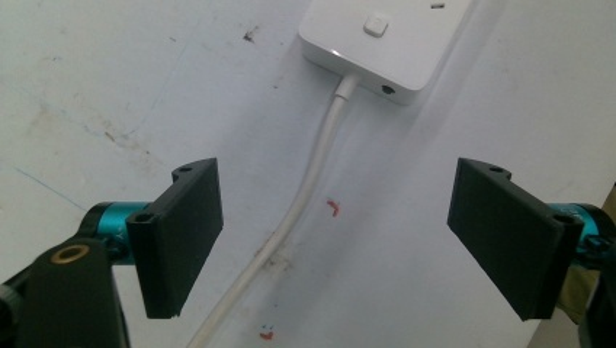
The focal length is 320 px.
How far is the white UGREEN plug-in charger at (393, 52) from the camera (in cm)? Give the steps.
Actual size ≈ 8.6 cm
Endpoints: (304, 52), (445, 52)
Apparent size = 445 - 304 = 141 px
Distance from the camera = focal length · actual size / apparent size = 320 · 8.6 / 141 = 19.5 cm
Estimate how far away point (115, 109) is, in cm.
23.4
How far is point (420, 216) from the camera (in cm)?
20.5
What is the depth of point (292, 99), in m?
0.220
